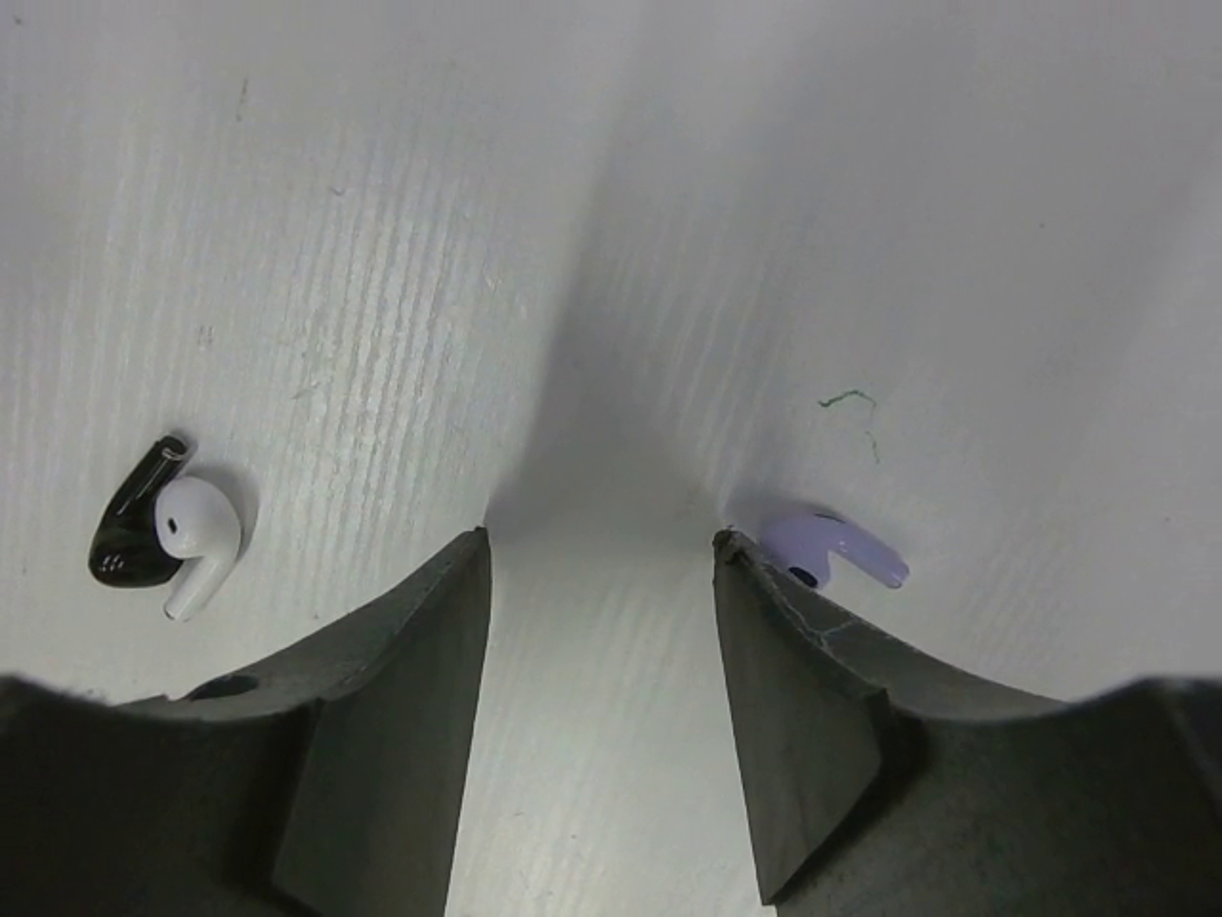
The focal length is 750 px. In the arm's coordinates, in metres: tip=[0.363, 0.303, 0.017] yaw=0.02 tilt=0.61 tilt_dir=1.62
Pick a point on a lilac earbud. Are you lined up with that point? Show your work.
Lilac earbud: at (806, 541)
Spot straight below the gripper: (602, 536)
Offset right in the picture ≈ 0.042 m
Offset up in the picture ≈ -0.001 m
Picture right, in the arm's axes = (cos(yaw), sin(yaw)) = (cos(0.02), sin(0.02)) = (1.000, 0.020)
Picture up, in the arm's axes = (-sin(yaw), cos(yaw)) = (-0.020, 1.000)
Move = offset right × picture right + offset up × picture up = 0.042 × (1.000, 0.020) + (-0.001) × (-0.020, 1.000) = (0.042, 0.000) m
Target = tip + move = (0.363, 0.303) + (0.042, 0.000) = (0.405, 0.303) m
Distance to move = √(0.042² + 0.000²) = 0.042 m
Lined up (within 0.02 m)? 0.042 ≥ 0.02, so no
